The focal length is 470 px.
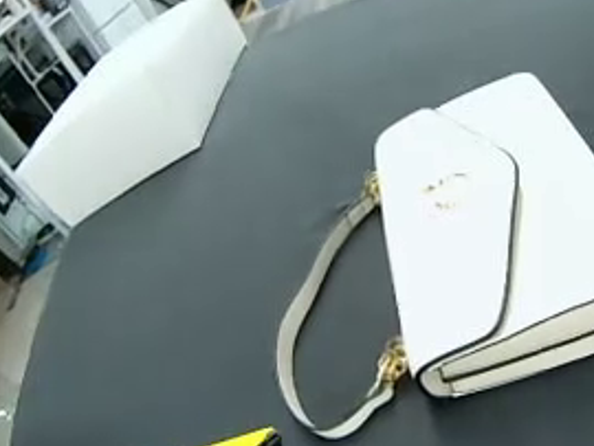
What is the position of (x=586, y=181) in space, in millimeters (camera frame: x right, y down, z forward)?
(157, -27, 221)

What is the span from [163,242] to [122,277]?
0.071m

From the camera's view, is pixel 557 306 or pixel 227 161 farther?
pixel 227 161

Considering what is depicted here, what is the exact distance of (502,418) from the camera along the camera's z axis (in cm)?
21.5

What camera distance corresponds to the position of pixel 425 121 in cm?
33.1

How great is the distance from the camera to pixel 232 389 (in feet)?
1.088

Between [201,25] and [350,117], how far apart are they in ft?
1.368

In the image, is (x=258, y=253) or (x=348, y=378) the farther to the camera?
(x=258, y=253)

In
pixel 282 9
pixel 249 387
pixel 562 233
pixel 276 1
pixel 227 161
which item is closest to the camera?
pixel 562 233

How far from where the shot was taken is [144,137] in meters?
0.629

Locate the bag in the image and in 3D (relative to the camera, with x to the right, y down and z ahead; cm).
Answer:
(509,227), at (10.9, 0.1, 22.4)

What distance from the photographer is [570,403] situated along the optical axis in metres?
0.199

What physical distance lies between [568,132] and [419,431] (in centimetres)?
20.6

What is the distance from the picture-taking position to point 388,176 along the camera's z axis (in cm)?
31.5

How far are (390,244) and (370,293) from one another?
5.9 cm

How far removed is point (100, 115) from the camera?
604 mm

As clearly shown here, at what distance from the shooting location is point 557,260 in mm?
200

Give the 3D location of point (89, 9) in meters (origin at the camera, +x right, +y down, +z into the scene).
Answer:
(-2.206, -2.094, 3.968)
